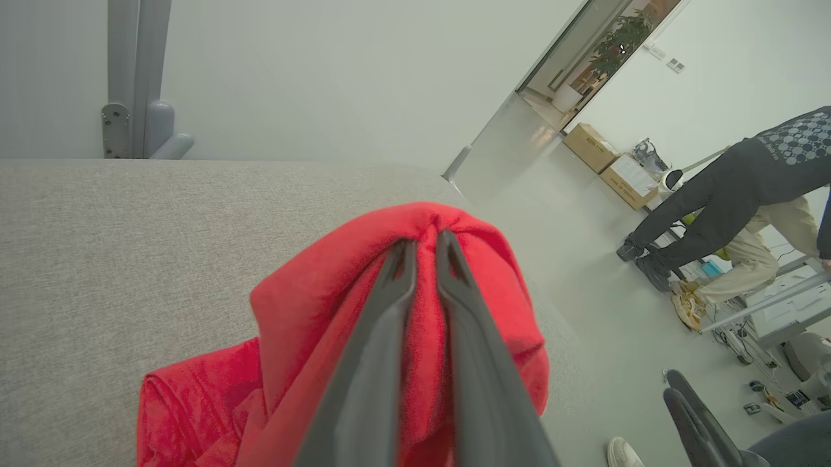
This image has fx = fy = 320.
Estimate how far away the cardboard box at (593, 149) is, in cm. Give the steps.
Physical size ≈ 59.2 cm
Endpoints: (572, 129), (609, 165)
Size in the image = √((609 − 572)² + (165 − 129)²) = 52 px
Depth = focal length × physical size ÷ size in the image = 320 × 59.2 ÷ 52 = 364.3 cm
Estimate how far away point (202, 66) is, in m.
0.525
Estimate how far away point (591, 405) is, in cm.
42.0
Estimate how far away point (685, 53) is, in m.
3.192
